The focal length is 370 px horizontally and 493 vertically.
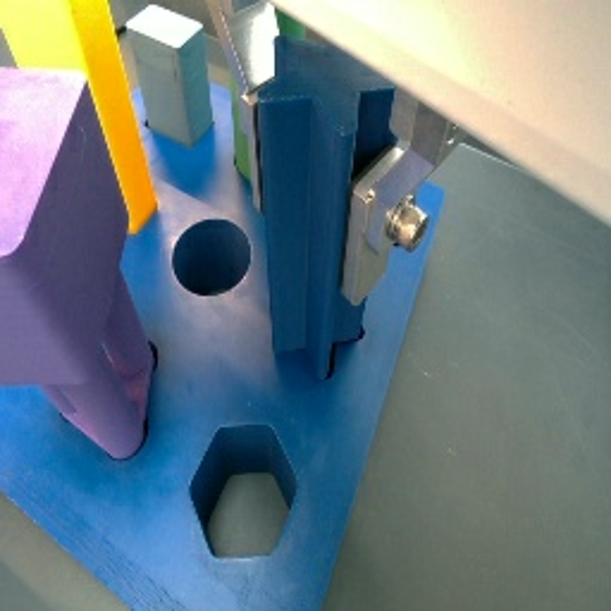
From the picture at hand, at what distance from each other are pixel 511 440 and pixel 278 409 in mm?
148

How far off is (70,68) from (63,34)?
11mm

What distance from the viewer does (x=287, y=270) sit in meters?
0.15

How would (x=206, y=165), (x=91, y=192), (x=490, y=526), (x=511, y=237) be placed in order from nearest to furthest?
1. (x=91, y=192)
2. (x=490, y=526)
3. (x=206, y=165)
4. (x=511, y=237)

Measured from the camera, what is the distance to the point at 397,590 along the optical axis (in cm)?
18.2

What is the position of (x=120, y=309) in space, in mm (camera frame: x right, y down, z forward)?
(-67, 1, 140)

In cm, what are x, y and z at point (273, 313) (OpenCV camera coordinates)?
(-1.1, 0.3, 16.2)

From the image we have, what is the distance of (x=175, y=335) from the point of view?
18.3cm

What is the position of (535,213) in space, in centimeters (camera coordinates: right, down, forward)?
(20.0, -5.8, 31.0)

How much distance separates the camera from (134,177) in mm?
199

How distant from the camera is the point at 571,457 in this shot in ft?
0.71

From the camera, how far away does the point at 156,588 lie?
134mm

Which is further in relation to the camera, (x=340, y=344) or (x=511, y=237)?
(x=511, y=237)

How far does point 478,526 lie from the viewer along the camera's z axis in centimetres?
19.7

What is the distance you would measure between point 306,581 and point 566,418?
0.19 m

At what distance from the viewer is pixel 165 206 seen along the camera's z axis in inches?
8.77

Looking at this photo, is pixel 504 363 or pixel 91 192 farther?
pixel 504 363

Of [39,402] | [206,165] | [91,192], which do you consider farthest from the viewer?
[206,165]

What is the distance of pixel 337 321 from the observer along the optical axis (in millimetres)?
169

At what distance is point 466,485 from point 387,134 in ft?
0.53

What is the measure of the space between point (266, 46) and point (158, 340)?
112 millimetres

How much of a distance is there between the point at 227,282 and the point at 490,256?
0.654 feet

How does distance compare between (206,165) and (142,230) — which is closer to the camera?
(142,230)
